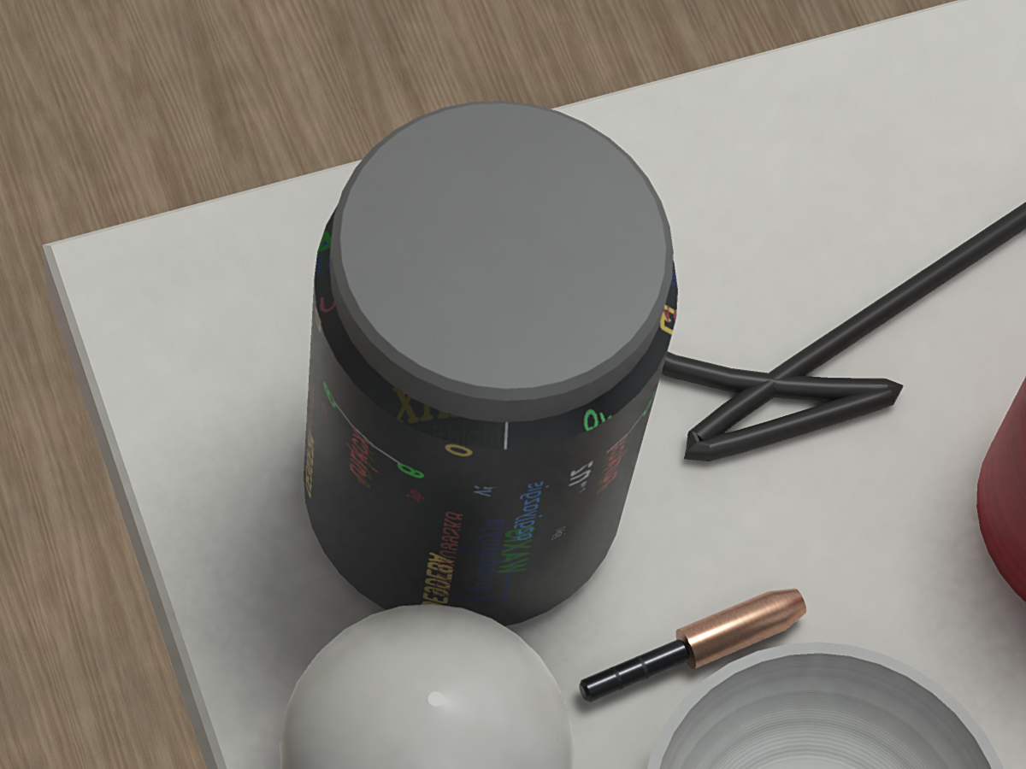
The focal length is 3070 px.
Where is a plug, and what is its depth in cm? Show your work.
Position in the image: (704, 641)
Edge pixels: (581, 692), (803, 599)
Span in pixels = √((803 - 581)² + (692 - 599)²) = 241 px
Real span ≈ 6.4 cm
Depth = focal length · real span / span in pixels = 3070 · 6.4 / 241 = 81.5 cm
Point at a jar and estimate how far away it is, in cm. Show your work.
Position in the image: (484, 359)
Edge pixels: (311, 336), (658, 384)
Span in pixels = √((658 - 311)² + (384 - 336)²) = 350 px
Real span ≈ 8.2 cm
Depth = focal length · real span / span in pixels = 3070 · 8.2 / 350 = 71.9 cm
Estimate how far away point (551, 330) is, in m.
0.691
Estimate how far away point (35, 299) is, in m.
1.625
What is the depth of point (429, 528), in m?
0.743
